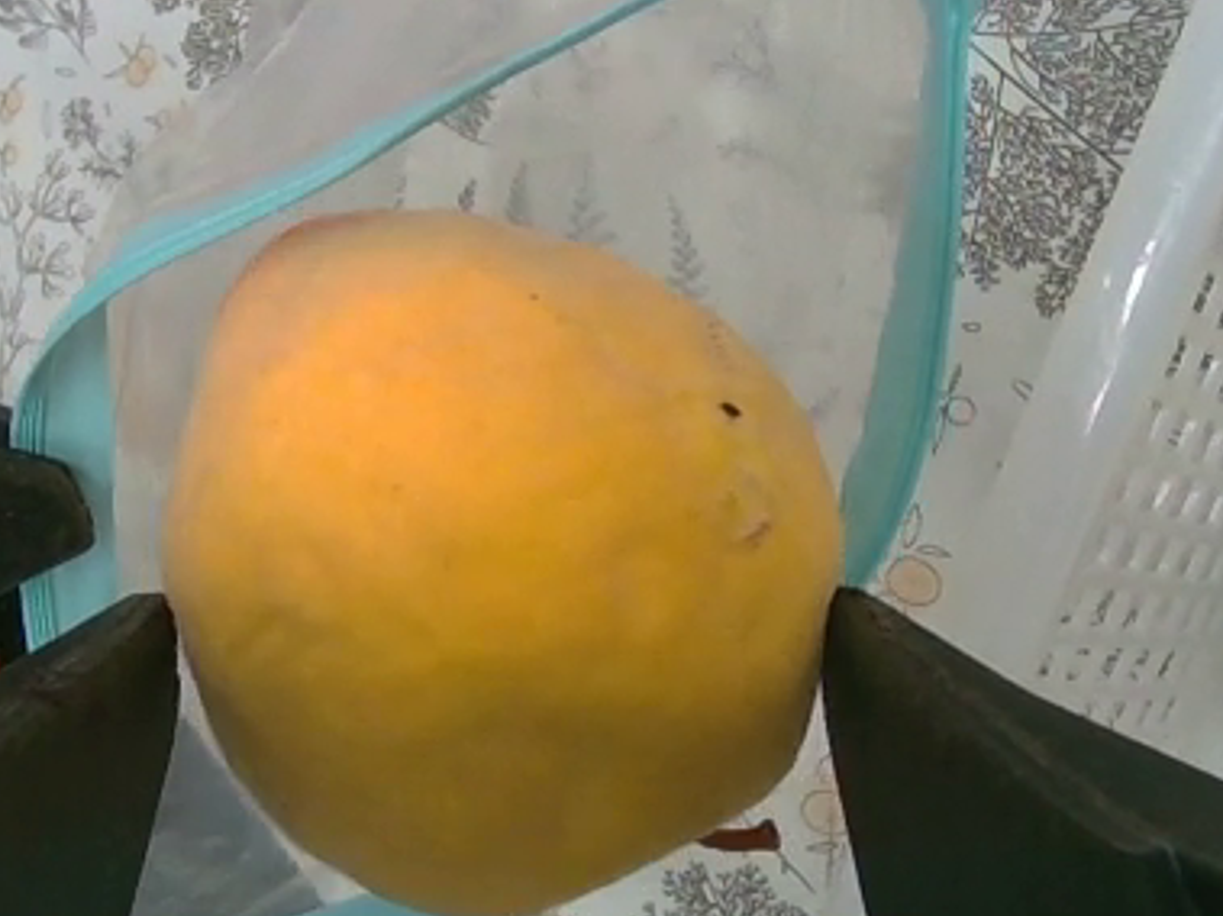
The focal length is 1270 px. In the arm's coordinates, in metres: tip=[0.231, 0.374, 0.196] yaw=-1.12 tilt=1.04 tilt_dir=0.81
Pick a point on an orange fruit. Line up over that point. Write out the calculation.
Orange fruit: at (479, 498)
Going straight down, the gripper lands at: (499, 625)
Error right in the picture ≈ 0.015 m
Error up in the picture ≈ 0.014 m
Picture right, in the arm's axes = (cos(yaw), sin(yaw)) = (cos(-1.12), sin(-1.12)) = (0.436, -0.900)
Picture up, in the arm's axes = (-sin(yaw), cos(yaw)) = (0.900, 0.436)
Move = error right × picture right + error up × picture up = 0.015 × (0.436, -0.900) + 0.014 × (0.900, 0.436) = (0.019, -0.007) m
Goal = tip + move = (0.231, 0.374) + (0.019, -0.007) = (0.250, 0.367) m
Length of the move = √(0.019² + (-0.007)²) = 0.02025 m
Already lined up (within 0.02 m)? 0.02025 ≥ 0.02, so no
